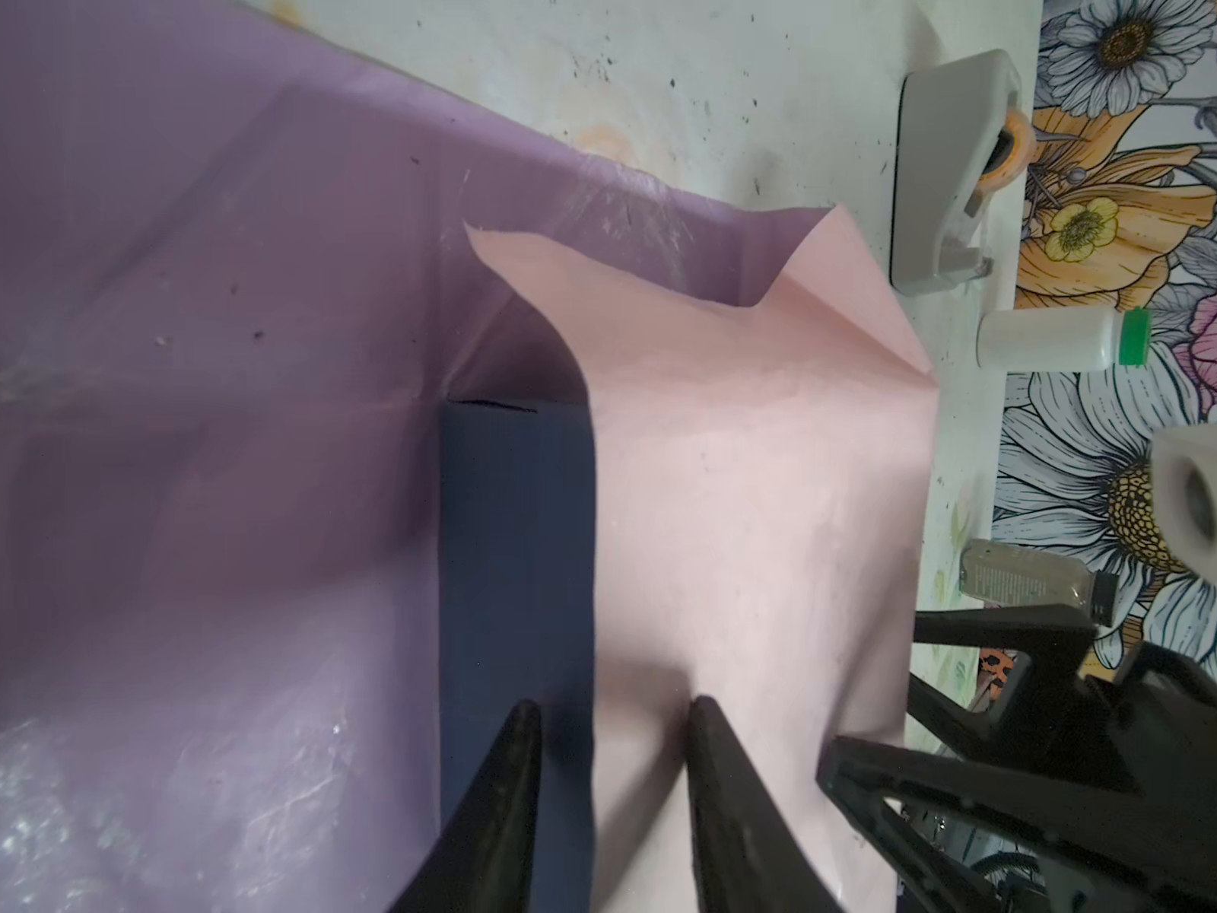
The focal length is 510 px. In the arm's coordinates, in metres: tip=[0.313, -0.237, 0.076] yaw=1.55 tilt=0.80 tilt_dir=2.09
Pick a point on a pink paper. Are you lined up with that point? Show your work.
Pink paper: at (765, 413)
Where the gripper would land if lowered straight down: (613, 736)
Gap right in the image: about 0.032 m
Gap up in the image: about 0.055 m
Image right, in the arm's axes = (cos(yaw), sin(yaw)) = (cos(1.55), sin(1.55)) = (0.021, 1.000)
Image up, in the arm's axes = (-sin(yaw), cos(yaw)) = (-1.000, 0.021)
Move = gap right * image right + gap up * image up = 0.032 * (0.021, 1.000) + 0.055 * (-1.000, 0.021) = (-0.054, 0.033) m
New position = tip + move = (0.313, -0.237) + (-0.054, 0.033) = (0.259, -0.204) m
Length of the move = sqrt((-0.054)^2 + 0.033^2) = 0.063 m
Lined up (within 0.02 m)? 0.063 >= 0.02, so no
